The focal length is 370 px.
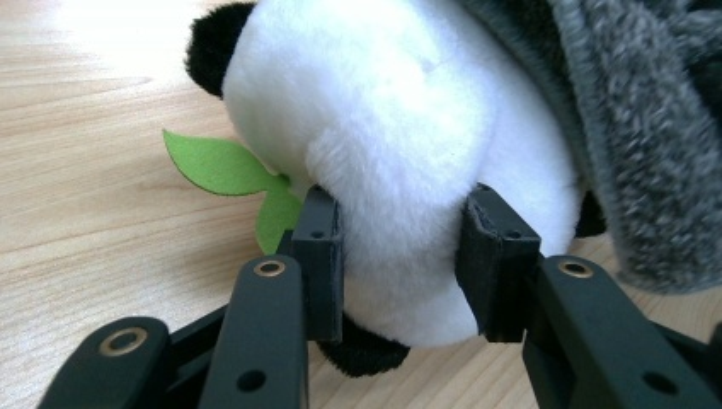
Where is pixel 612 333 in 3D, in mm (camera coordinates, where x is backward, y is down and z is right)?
(-56, 20, 39)

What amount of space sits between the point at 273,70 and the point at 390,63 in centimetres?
3.5

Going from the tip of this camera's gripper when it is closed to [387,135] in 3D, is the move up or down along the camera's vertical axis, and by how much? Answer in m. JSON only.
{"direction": "up", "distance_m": 0.026}

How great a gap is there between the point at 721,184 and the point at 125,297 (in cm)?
18.6

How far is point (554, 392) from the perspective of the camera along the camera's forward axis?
0.212 feet

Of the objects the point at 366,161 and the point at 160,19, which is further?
the point at 160,19

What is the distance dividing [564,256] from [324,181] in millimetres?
58

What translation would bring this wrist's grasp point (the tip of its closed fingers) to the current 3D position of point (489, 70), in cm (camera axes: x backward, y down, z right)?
(-0.4, -4.9, 3.0)

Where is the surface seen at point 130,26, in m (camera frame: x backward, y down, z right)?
(-0.186, -0.091, -0.117)

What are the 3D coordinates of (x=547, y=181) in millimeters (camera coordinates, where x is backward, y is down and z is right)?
(-116, -7, 59)

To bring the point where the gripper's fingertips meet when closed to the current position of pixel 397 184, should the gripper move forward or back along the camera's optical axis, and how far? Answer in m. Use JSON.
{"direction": "back", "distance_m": 0.020}

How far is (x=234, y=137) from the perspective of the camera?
0.175 meters

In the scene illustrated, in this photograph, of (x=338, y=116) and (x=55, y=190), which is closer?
(x=338, y=116)

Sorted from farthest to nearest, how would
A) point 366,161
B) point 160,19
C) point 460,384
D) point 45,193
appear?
point 160,19 → point 460,384 → point 45,193 → point 366,161

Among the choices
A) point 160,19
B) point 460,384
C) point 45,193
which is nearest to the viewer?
point 45,193

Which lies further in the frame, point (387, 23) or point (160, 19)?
point (160, 19)

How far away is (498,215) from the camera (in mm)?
83

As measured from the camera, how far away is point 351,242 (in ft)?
0.317

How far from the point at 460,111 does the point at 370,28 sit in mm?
37

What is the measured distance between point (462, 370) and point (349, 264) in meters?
0.092

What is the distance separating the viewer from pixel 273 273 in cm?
7.2

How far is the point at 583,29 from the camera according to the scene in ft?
0.334

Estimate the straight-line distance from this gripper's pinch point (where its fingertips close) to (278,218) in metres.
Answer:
0.045

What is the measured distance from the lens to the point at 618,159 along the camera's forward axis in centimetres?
10.8

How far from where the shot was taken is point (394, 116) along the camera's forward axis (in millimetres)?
107

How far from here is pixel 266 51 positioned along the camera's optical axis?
97 millimetres

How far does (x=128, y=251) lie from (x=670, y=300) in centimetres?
29.9
